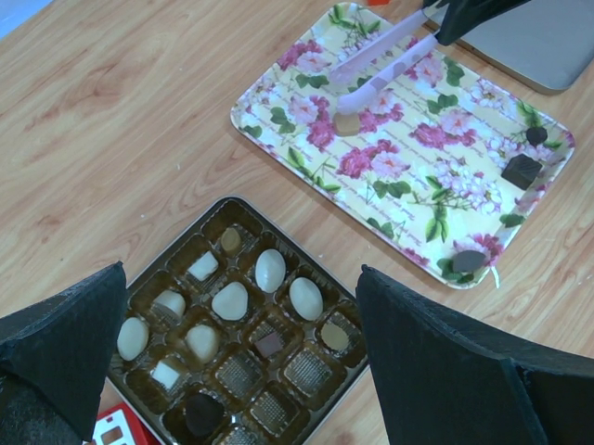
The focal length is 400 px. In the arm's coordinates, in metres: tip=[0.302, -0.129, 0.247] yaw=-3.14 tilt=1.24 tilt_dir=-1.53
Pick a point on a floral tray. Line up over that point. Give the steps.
Floral tray: pixel (408, 175)
Where the gripper would land: (264, 331)
Gap right in the picture ≈ 0.146 m
Gap up in the picture ≈ 0.154 m
Picture right, in the arm's axes = (cos(yaw), sin(yaw)) = (cos(-3.14), sin(-3.14)) = (-1.000, -0.002)
Picture up, in the arm's axes = (-sin(yaw), cos(yaw)) = (0.002, -1.000)
Move = gap right · picture right + gap up · picture up = 0.146 · (-1.000, -0.002) + 0.154 · (0.002, -1.000) = (-0.146, -0.154) m
New position = tip + move = (0.302, -0.129) + (-0.146, -0.154) = (0.156, -0.283) m
Distance to move = √((-0.146)² + (-0.154)²) = 0.212 m
Lined up before moving (within 0.02 m)? 0.212 ≥ 0.02, so no
